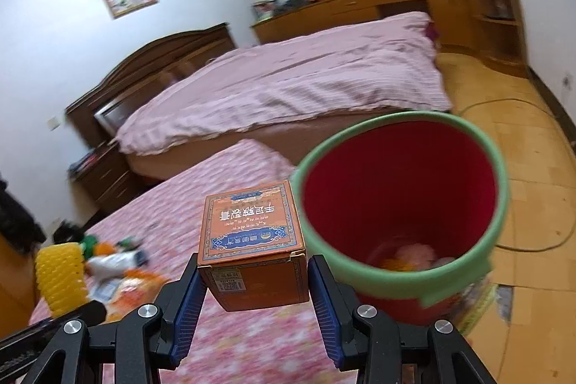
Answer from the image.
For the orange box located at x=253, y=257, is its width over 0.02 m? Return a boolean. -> True
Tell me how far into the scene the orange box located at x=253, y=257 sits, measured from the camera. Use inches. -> 4.0 in
